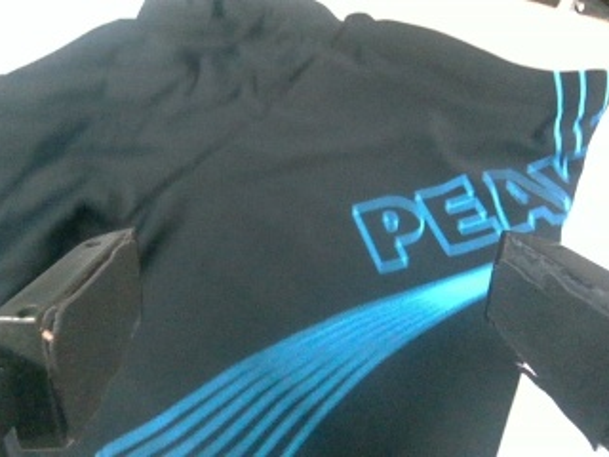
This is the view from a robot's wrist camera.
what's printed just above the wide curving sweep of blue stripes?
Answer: blue outlined letters
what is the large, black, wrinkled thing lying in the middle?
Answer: it looks like a piece of sports clothing with a blue design on it.
Looking at this photo, what's the depth of the spot at (269,172)? No need to be exact. Tell me briefly.
Answer: Maybe 233 mm.
How far is the spot at (128,282) from where the picture was taken? No need to be exact. Tell me briefly.
Answer: About 87 mm.
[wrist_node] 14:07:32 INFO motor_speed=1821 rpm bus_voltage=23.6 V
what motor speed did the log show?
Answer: 1821 rpm
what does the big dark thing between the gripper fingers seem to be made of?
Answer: soft fabric
